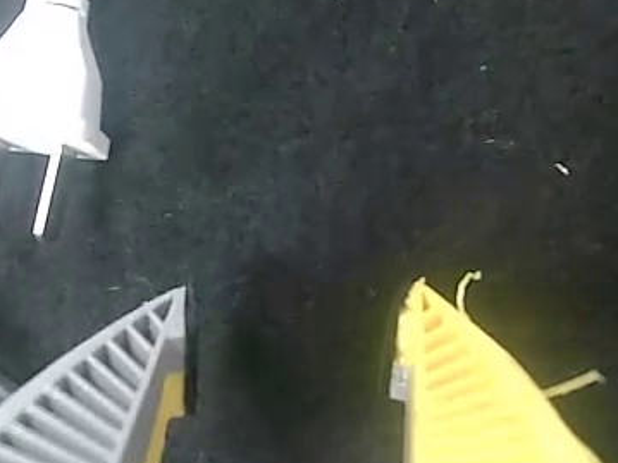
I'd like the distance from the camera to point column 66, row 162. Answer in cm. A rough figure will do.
about 13 cm
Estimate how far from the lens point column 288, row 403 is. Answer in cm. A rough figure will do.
about 13 cm
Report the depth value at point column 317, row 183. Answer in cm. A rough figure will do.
about 13 cm
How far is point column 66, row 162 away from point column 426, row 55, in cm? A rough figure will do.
about 6 cm
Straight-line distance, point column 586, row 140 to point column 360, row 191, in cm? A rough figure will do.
about 4 cm
